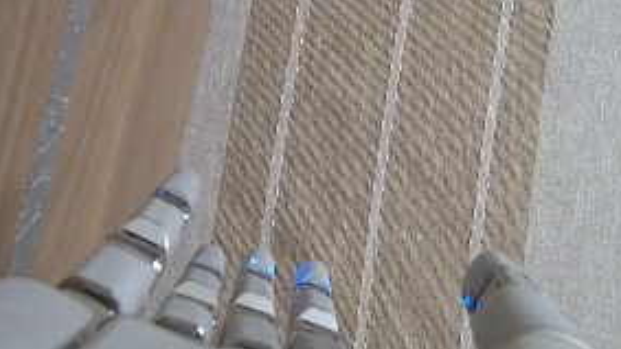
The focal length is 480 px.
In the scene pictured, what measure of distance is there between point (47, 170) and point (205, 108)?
0.271 metres

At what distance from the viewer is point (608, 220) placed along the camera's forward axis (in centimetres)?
51.5

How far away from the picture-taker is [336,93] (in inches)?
20.08

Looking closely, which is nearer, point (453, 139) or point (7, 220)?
point (7, 220)

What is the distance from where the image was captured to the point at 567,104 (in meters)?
0.533

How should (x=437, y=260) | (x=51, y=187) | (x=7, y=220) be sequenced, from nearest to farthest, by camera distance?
(x=7, y=220) → (x=51, y=187) → (x=437, y=260)

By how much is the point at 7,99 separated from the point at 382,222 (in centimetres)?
36.3

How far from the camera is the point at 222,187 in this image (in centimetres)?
48.0

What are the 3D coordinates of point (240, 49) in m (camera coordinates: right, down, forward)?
(-0.074, -0.116, 0.510)

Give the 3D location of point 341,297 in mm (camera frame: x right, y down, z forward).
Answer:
(29, 112, 468)

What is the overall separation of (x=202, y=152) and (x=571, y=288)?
15.45 inches

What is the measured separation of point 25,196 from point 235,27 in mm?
338

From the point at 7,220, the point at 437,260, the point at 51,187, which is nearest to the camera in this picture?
the point at 7,220

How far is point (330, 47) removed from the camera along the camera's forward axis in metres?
0.519

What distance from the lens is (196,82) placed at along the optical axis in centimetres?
49.8

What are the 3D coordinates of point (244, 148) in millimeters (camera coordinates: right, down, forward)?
(-68, -23, 490)

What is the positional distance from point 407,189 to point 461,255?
0.082 metres

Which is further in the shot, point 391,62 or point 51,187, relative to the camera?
point 391,62

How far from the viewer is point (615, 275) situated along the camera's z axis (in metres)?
0.504

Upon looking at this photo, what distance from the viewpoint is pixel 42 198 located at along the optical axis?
230 millimetres

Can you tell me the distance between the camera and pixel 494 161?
0.513 meters

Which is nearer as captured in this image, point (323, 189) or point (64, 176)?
point (64, 176)

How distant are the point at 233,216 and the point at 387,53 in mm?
223
